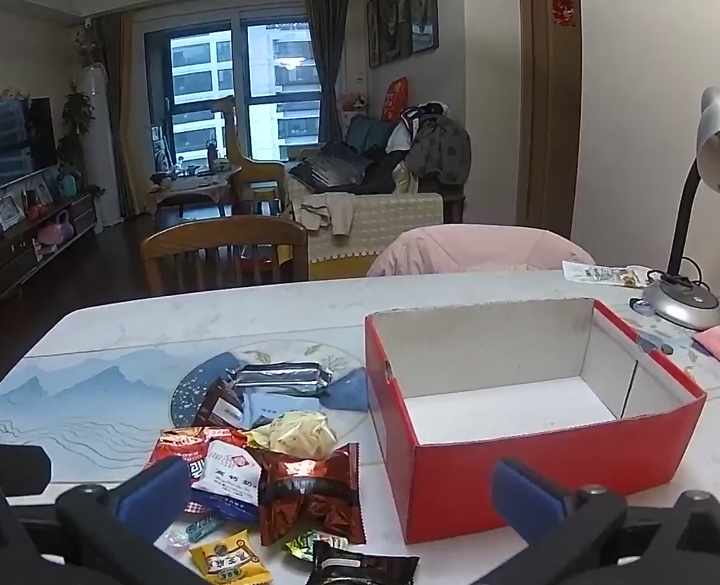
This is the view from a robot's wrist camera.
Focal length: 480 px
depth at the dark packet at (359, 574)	0.288 m
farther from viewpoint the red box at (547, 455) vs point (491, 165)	point (491, 165)
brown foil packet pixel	(311, 490)
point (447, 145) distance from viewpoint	2.245 m
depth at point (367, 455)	0.450 m
